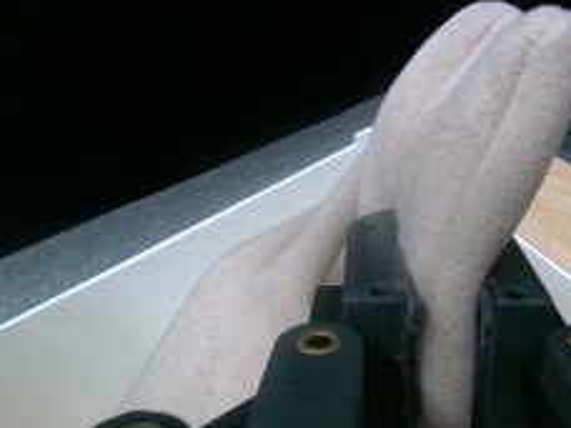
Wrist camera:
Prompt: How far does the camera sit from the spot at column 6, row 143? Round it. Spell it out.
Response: Twenty-seven inches.

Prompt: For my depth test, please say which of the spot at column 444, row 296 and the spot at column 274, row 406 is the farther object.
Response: The spot at column 444, row 296.

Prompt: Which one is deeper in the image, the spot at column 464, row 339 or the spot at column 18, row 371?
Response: The spot at column 18, row 371.

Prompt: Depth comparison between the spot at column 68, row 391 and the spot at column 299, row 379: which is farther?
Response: The spot at column 68, row 391.

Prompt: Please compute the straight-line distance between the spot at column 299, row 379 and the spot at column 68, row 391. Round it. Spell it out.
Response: Eleven inches.

